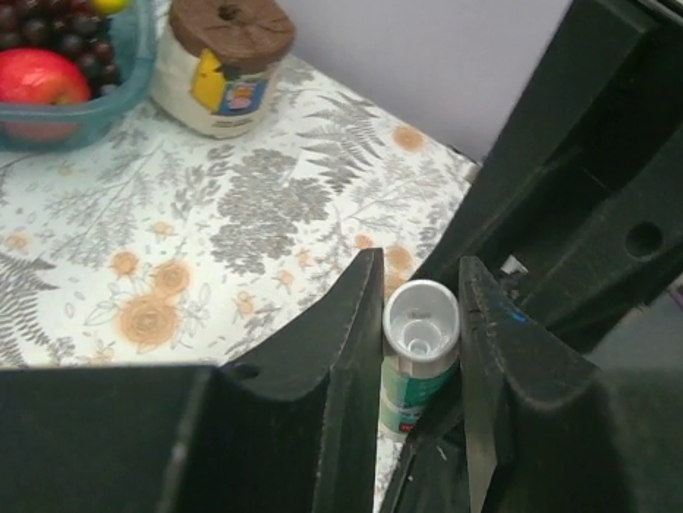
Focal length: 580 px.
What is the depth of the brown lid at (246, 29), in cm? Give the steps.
Physical size ≈ 11.0 cm
Endpoints: (172, 3), (291, 45)
Apparent size = √((291 - 172)² + (45 - 3)²) = 126 px
Depth = focal length × physical size / apparent size = 580 × 11.0 / 126 = 50.6 cm
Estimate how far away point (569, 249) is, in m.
0.15
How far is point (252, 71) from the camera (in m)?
0.53
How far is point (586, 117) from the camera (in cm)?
15.2
